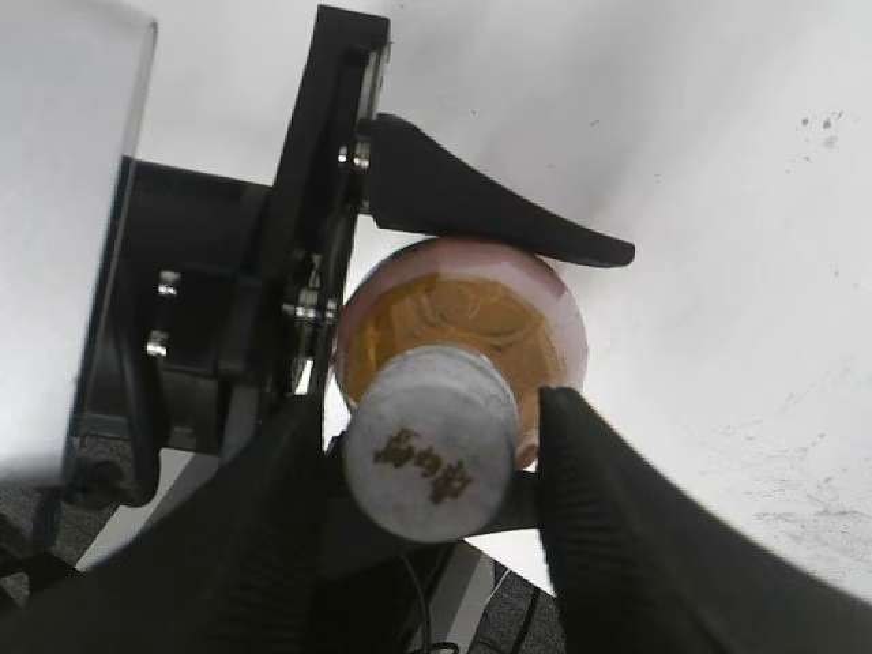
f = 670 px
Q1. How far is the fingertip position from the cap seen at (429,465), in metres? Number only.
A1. 0.016

